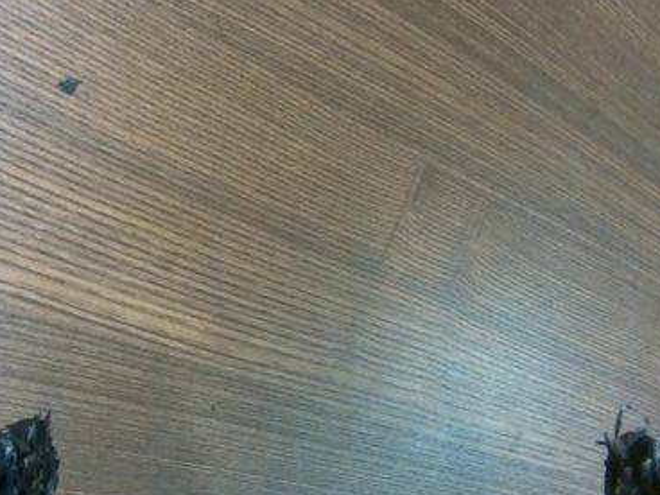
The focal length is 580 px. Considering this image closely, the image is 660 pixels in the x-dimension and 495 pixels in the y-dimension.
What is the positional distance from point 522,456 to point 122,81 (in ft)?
0.76

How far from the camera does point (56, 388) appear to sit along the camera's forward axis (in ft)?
0.59

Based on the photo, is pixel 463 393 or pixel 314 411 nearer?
pixel 314 411

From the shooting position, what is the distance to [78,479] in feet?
0.61

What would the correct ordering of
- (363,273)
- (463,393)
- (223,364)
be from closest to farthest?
(223,364) → (363,273) → (463,393)

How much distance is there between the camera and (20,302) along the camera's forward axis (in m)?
0.17

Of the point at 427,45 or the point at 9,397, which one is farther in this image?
the point at 427,45

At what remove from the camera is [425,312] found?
0.24 meters

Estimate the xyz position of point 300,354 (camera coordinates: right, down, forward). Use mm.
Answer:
(-11, 39, 216)

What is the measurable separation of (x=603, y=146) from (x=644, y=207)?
43 millimetres

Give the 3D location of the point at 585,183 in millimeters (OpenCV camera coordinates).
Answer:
(120, -30, 270)

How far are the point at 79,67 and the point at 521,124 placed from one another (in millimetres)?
175

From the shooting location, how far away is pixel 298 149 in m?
0.21

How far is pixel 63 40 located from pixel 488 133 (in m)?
0.16

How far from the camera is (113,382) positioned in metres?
0.19

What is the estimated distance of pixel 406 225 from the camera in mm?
230

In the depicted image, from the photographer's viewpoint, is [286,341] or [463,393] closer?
[286,341]

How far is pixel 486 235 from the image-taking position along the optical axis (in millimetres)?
248

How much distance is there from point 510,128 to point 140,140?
152 mm

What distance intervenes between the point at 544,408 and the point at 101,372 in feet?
0.65

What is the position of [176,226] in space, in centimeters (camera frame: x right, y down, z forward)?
(-5.0, -0.7, 19.3)

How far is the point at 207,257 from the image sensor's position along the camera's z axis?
0.20 m

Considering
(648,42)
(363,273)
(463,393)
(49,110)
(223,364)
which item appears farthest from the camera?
(648,42)
